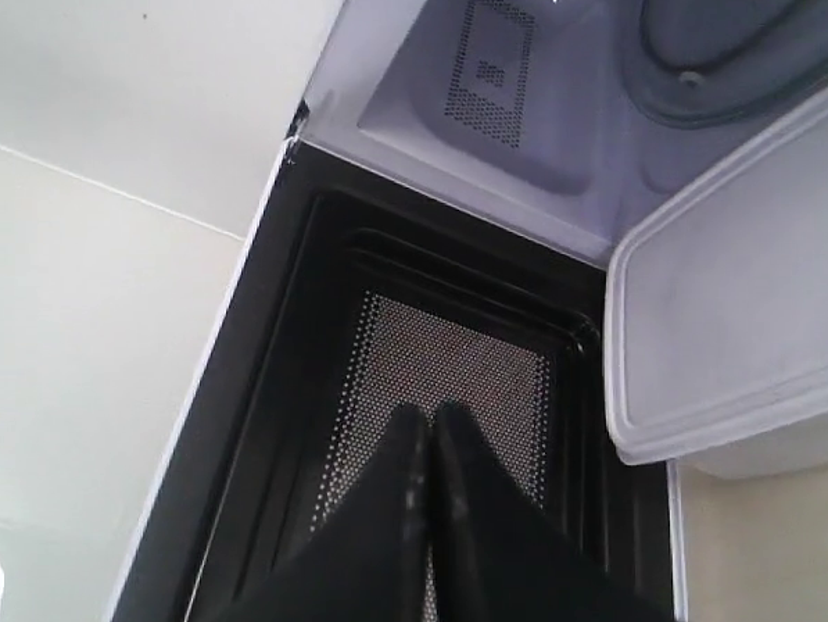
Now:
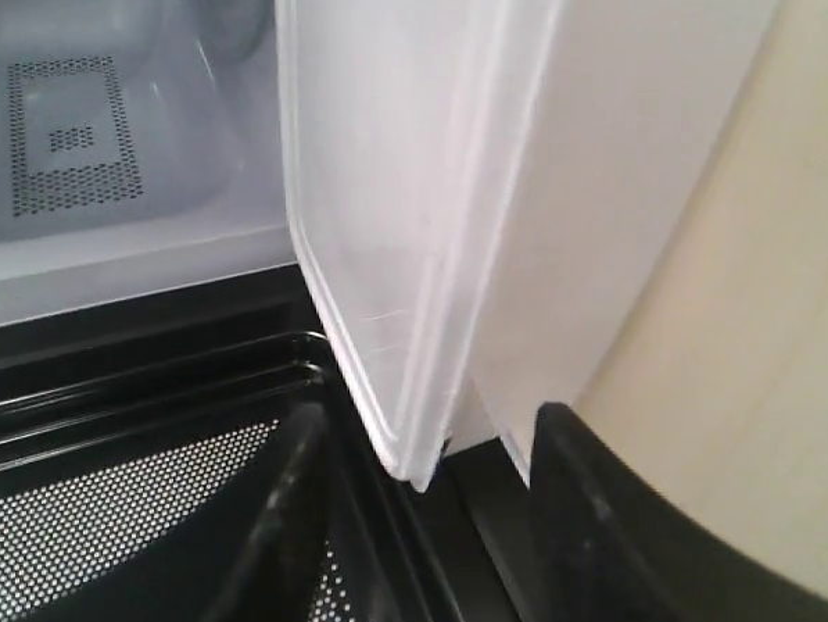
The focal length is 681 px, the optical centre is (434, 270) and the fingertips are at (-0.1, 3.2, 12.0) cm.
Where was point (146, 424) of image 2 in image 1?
[486, 313]
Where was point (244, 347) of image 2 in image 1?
[552, 306]
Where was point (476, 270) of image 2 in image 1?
[792, 413]
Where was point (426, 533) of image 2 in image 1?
[606, 481]
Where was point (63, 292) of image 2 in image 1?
[461, 195]
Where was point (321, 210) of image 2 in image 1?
[657, 271]
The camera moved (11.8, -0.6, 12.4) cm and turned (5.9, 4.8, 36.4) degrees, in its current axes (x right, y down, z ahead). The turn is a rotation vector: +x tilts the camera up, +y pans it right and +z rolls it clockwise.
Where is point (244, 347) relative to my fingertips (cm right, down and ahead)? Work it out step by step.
Same point in image 1: (552, 306)
Lens distortion: small
Without the rotation = (552, 306) rotated by (-5.9, -4.8, -36.4) degrees = (518, 312)
Parallax in x = 518 - 244 = 274 px
Pixels from centre = 518 - 434 = 84 px
Depth = (focal length * move right - pixels from centre * move ahead) / parallax = (681 * 11.8 - 84 * 12.4) / 274 = (8035.8 - 1041.6) / 274 = 6994.2 / 274 = 25.5 cm
Right of the camera = (x - centre x) * depth / focal length = (244 - 434) * 25.5 / 681 = -7.1 cm
Down from the camera = (y - centre y) * depth / focal length = (347 - 270) * 25.5 / 681 = 2.9 cm
From the fingertips = (right, down, depth) - fingertips = (-7.1, 2.9, 25.5) - (-0.1, 3.2, 12.0) = (-7.0, -0.3, 13.5) cm
Between the fingers? no
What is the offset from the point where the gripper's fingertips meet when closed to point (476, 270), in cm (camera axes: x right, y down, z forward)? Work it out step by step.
Same point in image 1: (792, 413)
Lens distortion: small
Without the rotation = (792, 413) rotated by (-5.9, -4.8, -36.4) degrees = (763, 257)
Parallax in x = 763 - 476 = 287 px
Pixels from centre = 763 - 434 = 329 px
Depth = (focal length * move right - pixels from centre * move ahead) / parallax = (681 * 11.8 - 329 * 12.4) / 287 = (8035.8 - 4079.6) / 287 = 3956.2 / 287 = 13.8 cm
Right of the camera = (x - centre x) * depth / focal length = (476 - 434) * 13.8 / 681 = 0.9 cm
Down from the camera = (y - centre y) * depth / focal length = (270 - 270) * 13.8 / 681 = 0.0 cm
From the fingertips = (right, down, depth) - fingertips = (0.9, 0.0, 13.8) - (-0.1, 3.2, 12.0) = (1.0, -3.2, 1.8) cm
Between the fingers? no
